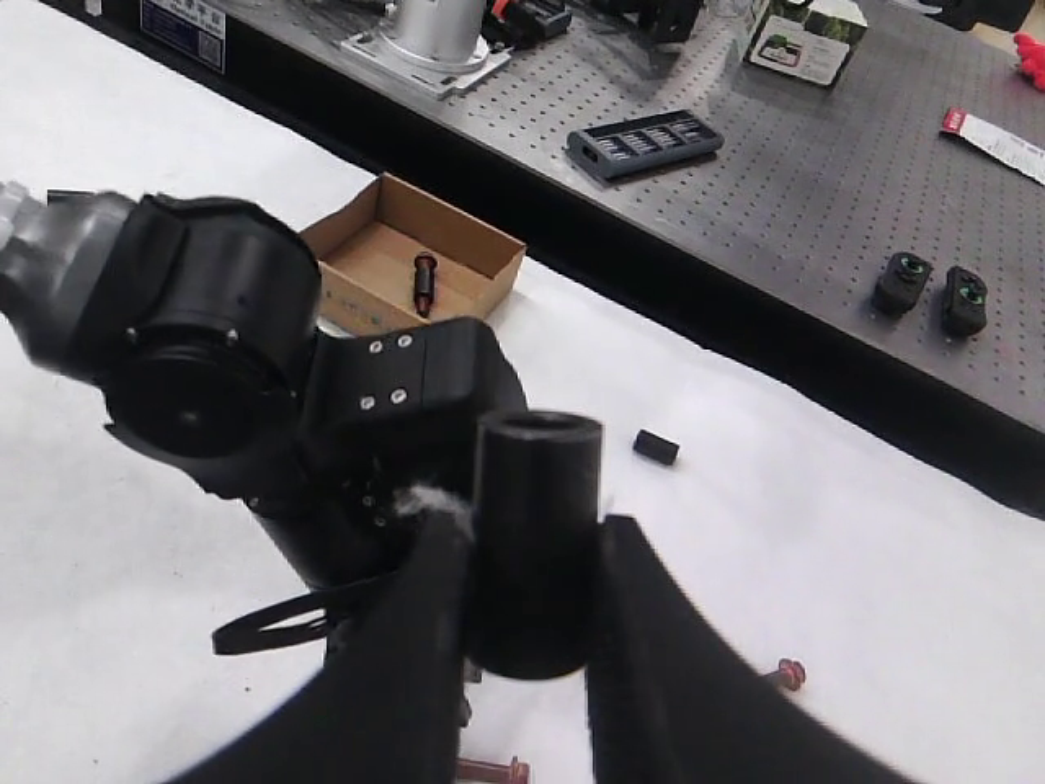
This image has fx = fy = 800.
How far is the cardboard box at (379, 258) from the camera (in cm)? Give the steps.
Actual size ≈ 16.1 cm
Edges: (313, 225), (489, 313)
Size in the image = sqrt((489 - 313)^2 + (313 - 225)^2) = 197 px
Depth = focal length * actual size / size in the image = 800 * 16.1 / 197 = 65.4 cm
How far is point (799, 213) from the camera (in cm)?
86.9
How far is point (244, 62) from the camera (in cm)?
86.6
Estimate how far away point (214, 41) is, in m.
0.868
